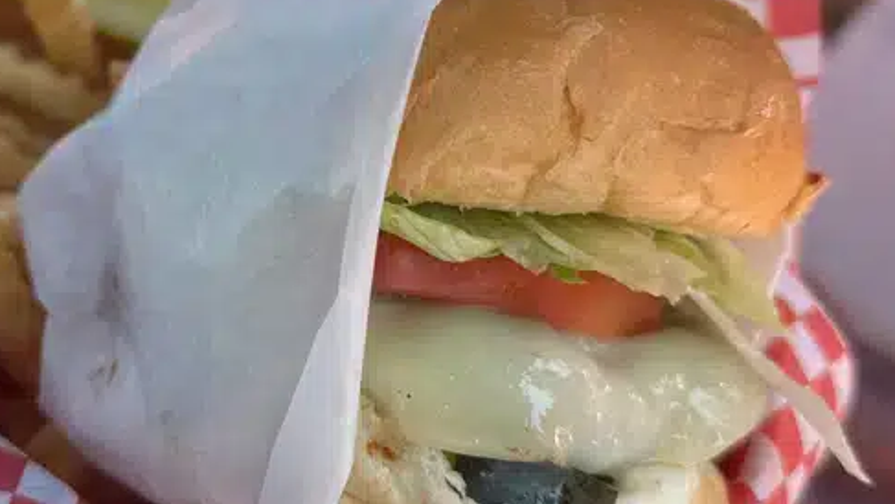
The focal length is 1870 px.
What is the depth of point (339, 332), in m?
0.260
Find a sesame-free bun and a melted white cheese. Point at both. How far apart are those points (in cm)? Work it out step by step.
Sesame-free bun: pixel (605, 102), depth ≈ 27.0 cm
Melted white cheese: pixel (557, 390), depth ≈ 27.1 cm
Offset across the image ≈ 4.2 cm
Depth offset = 27.1 − 27.0 = 0.1 cm
Straight-line distance = √(offset across the image² + depth offset²) = √(4.2² + 0.1²) = 4.2 cm
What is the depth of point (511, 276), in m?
0.281
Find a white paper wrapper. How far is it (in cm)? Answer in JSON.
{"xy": [236, 241], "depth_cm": 27.7}
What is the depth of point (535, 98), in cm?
26.9
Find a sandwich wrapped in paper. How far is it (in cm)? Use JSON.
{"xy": [432, 273], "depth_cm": 28.0}
